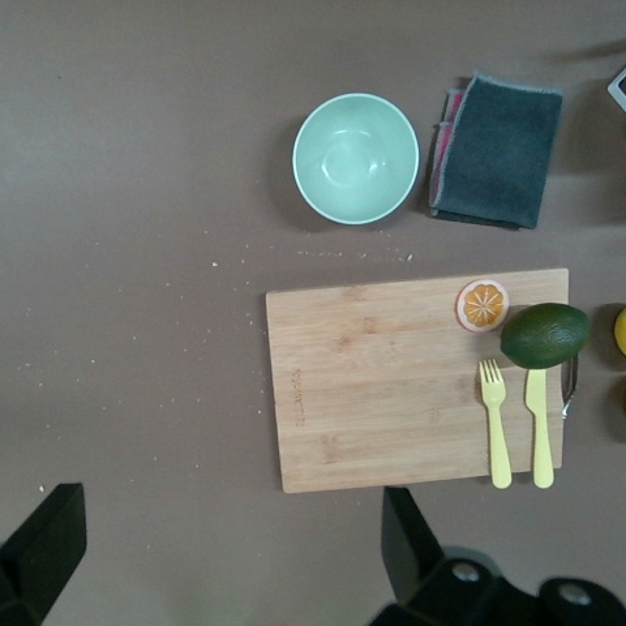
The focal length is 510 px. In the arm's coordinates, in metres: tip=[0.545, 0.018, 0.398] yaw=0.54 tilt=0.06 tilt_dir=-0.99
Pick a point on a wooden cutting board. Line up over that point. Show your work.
Wooden cutting board: pixel (380, 407)
Where the gripper would land: (257, 305)
Offset right in the image ≈ 0.137 m
Offset up in the image ≈ -0.116 m
Image right, in the arm's axes = (cos(yaw), sin(yaw)) = (cos(0.54), sin(0.54)) = (0.858, 0.514)
Image up, in the arm's axes = (-sin(yaw), cos(yaw)) = (-0.514, 0.858)
Move = offset right × image right + offset up × image up = 0.137 × (0.858, 0.514) + (-0.116) × (-0.514, 0.858) = (0.177, -0.029) m
Goal = tip + move = (0.545, 0.018) + (0.177, -0.029) = (0.722, -0.011) m
Length of the move = √(0.177² + (-0.029)²) = 0.179 m
Lined up before the move (within 0.02 m)? 0.179 ≥ 0.02, so no
